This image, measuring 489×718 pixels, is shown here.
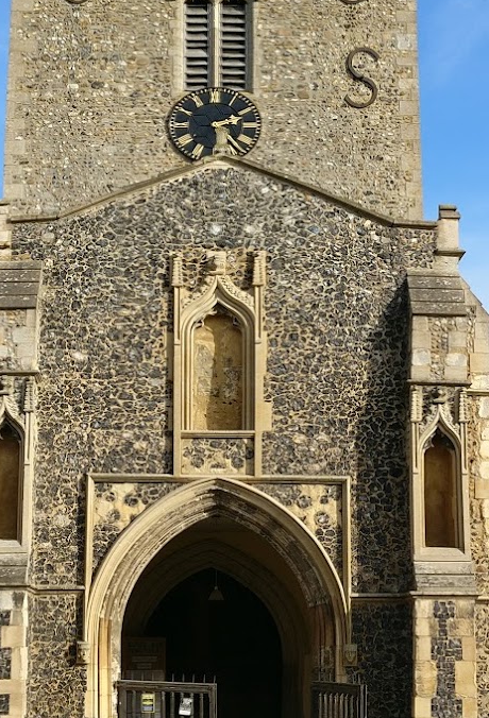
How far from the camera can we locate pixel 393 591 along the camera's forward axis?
17981 millimetres

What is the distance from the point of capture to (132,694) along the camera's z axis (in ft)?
59.9

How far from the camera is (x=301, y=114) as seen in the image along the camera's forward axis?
2123 centimetres

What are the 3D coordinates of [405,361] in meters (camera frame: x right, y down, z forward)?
(2.17, 0.02, 18.50)

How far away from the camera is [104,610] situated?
58.5 feet

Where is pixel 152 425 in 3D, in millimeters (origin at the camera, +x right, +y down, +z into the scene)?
(-1234, 878, 18335)

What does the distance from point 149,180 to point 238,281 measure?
193 centimetres

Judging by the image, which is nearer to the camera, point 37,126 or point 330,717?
point 330,717

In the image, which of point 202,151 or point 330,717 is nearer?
point 330,717

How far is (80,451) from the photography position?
1820 cm

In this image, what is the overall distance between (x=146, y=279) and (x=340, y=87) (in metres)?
5.03

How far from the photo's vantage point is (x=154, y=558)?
19459mm

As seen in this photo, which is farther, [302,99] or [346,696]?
[302,99]

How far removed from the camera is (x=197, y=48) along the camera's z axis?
70.1ft

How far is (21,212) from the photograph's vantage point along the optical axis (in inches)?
796

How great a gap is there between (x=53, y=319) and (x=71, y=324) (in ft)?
0.84

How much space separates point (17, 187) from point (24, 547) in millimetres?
6017

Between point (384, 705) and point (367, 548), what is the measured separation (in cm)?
198

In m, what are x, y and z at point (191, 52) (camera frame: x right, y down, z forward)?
(-0.83, -4.88, 21.36)

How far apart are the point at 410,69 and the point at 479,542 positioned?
7.56m

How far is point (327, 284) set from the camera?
1885 centimetres
